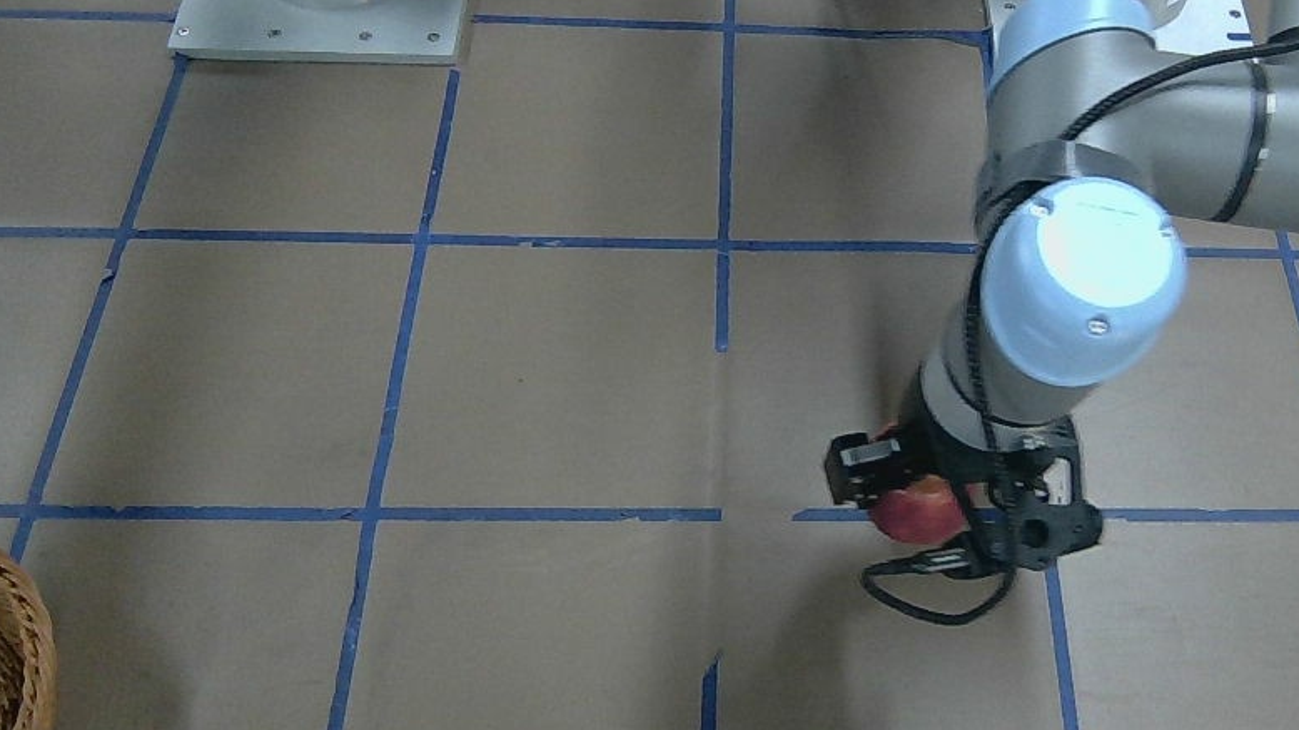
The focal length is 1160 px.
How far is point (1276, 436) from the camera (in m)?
0.91
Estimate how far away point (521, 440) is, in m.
0.87
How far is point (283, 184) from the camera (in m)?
0.98
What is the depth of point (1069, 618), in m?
0.83
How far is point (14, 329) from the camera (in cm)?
90.2
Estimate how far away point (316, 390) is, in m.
0.89
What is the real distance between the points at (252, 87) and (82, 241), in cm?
19.6
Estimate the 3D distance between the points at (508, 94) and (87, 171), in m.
0.35
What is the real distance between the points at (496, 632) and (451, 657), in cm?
3.4
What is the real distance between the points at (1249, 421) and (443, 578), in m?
0.62
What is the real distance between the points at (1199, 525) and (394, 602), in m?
0.58
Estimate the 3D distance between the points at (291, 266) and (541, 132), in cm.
23.6
